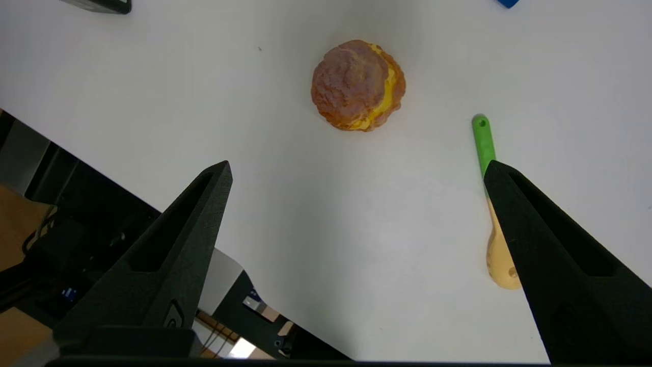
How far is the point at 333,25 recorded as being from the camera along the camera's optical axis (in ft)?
0.98

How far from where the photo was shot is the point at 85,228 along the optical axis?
37.4 centimetres

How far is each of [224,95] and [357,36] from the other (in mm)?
137

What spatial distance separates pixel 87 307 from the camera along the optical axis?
0.206 ft

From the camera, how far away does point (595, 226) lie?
1.049ft

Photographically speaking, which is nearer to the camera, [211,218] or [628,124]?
[211,218]

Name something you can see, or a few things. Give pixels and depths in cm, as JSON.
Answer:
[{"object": "bun", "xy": [358, 85], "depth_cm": 25.1}]

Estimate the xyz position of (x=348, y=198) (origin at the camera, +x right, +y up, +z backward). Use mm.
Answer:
(20, -12, -332)

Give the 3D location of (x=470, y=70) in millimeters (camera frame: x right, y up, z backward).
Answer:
(128, 104, -298)

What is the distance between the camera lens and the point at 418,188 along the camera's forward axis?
324mm

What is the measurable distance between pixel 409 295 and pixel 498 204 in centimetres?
26.6

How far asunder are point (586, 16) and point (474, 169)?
6.24 inches

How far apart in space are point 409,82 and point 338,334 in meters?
0.27

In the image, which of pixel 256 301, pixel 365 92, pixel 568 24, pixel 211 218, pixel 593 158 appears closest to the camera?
pixel 211 218

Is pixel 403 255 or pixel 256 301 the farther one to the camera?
pixel 256 301

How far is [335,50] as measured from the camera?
25.5 centimetres

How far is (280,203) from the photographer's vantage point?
13.30 inches

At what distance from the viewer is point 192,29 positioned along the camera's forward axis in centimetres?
30.7
